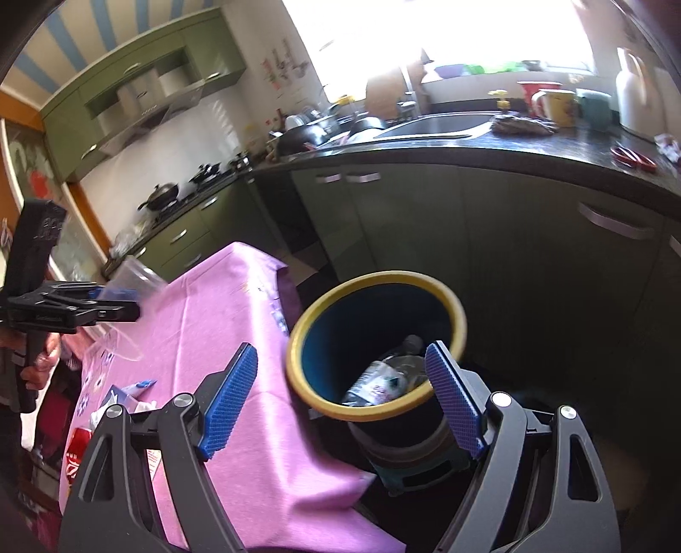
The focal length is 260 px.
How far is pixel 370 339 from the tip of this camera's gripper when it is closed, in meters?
0.330

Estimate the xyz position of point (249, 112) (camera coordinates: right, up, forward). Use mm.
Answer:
(-834, 1595, 2019)

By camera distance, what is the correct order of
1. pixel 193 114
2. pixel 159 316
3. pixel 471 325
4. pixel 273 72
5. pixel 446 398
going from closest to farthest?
pixel 446 398 < pixel 159 316 < pixel 471 325 < pixel 273 72 < pixel 193 114

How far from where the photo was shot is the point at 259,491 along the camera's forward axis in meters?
0.159

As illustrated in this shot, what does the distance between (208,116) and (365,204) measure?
6.804 feet

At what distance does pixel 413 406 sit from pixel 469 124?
86.2cm

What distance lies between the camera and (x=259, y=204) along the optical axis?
5.873ft

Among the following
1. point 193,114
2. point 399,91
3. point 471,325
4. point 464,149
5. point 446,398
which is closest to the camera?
point 446,398

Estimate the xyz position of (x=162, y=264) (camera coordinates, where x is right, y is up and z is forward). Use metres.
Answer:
(-1.276, 0.121, 1.610)

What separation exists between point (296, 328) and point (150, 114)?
2.030 meters

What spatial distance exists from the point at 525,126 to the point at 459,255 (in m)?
0.339

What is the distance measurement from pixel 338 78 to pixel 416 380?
160.4 centimetres

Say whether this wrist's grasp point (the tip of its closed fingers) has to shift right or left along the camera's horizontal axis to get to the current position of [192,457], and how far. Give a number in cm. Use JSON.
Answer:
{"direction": "left", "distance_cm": 3.8}

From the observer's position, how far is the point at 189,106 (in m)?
1.643

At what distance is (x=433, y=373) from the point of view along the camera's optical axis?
0.103 metres

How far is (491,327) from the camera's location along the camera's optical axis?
2.010 ft

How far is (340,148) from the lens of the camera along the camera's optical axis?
753 mm

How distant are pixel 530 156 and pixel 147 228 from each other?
2.353 meters

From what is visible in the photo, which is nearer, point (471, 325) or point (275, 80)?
point (471, 325)

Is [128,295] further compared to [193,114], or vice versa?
[193,114]

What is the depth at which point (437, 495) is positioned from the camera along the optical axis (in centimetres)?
52.6

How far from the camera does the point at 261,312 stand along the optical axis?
37.9cm

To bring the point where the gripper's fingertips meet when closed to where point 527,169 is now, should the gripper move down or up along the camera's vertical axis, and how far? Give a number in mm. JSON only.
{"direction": "up", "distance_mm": 214}

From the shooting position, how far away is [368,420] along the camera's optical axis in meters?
0.237

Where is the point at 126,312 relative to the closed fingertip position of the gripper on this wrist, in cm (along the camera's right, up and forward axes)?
(-18.1, 0.9, 4.1)

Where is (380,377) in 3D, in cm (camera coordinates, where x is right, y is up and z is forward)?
(6.4, -14.2, 36.4)

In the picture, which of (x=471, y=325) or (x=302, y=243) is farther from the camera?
(x=302, y=243)
